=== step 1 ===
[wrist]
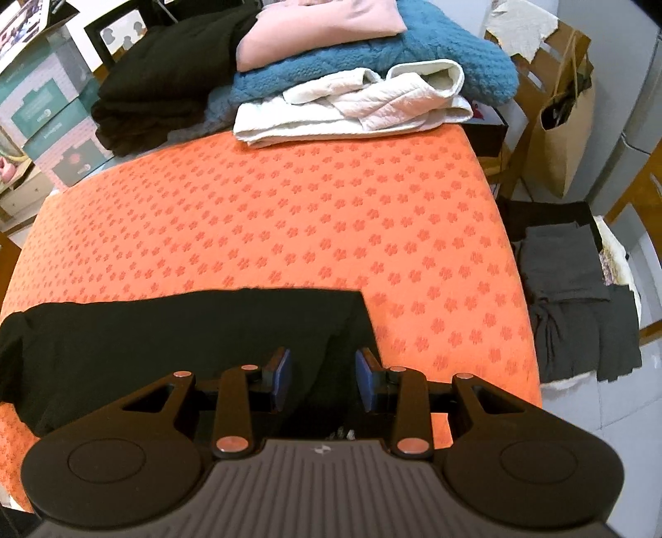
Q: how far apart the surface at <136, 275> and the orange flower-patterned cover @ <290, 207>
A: Straight line: 18.9 cm.
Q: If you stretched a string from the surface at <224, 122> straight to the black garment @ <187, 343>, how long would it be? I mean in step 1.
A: My estimate is 30.9 cm.
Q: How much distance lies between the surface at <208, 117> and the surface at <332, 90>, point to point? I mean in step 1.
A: Close to 18.3 cm.
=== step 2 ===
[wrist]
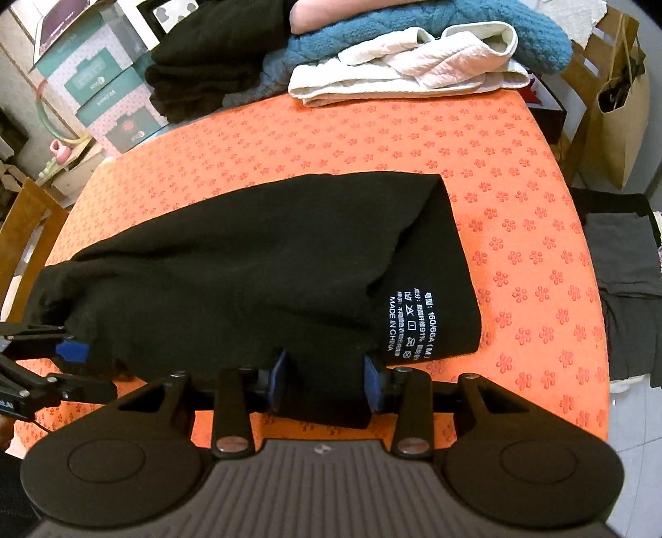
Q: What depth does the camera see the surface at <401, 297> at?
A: Depth: 16.7 cm.
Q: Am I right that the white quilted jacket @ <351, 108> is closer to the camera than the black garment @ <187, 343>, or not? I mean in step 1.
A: no
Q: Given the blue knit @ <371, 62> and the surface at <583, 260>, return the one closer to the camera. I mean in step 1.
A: It looks like the blue knit @ <371, 62> is nearer.
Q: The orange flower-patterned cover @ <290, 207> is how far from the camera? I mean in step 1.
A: 30.5 cm.
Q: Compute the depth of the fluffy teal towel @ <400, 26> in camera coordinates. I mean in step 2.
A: Close to 24.6 cm.
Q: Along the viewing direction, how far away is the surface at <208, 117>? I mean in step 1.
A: 36.5 cm or so.
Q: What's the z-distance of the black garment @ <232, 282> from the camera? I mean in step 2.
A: The camera is 16.7 cm from the black garment @ <232, 282>.
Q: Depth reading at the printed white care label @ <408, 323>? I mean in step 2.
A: The depth is 16.3 cm.
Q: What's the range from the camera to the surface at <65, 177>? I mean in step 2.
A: That's 222.2 cm.
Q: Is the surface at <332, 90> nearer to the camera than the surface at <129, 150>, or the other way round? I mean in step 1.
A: the surface at <332, 90>
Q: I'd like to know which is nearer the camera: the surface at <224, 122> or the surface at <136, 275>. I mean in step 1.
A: The surface at <136, 275> sits closer.
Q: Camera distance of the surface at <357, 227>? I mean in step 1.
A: 28.0 cm from the camera.
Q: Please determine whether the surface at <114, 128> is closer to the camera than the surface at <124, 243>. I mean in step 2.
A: no
